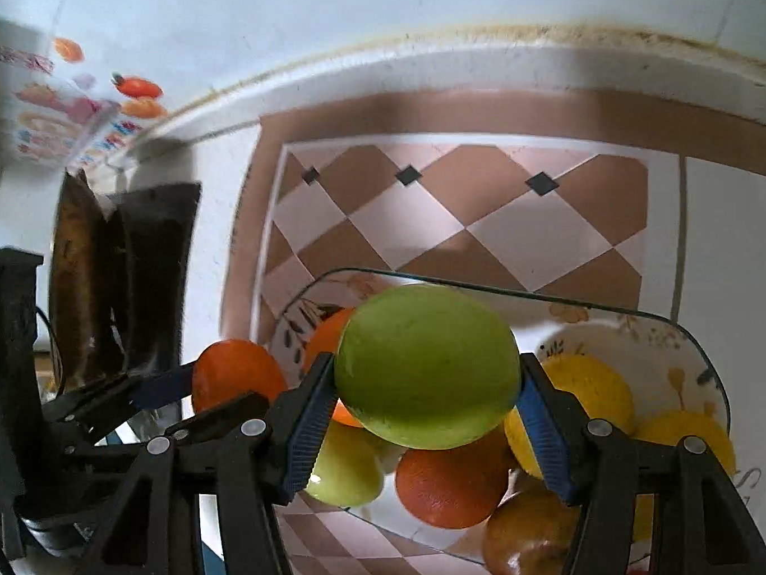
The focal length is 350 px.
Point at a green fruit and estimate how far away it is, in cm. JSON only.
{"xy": [425, 365], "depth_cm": 8.7}
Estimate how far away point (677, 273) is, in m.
0.147
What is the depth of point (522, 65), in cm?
16.2
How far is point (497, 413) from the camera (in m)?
0.092
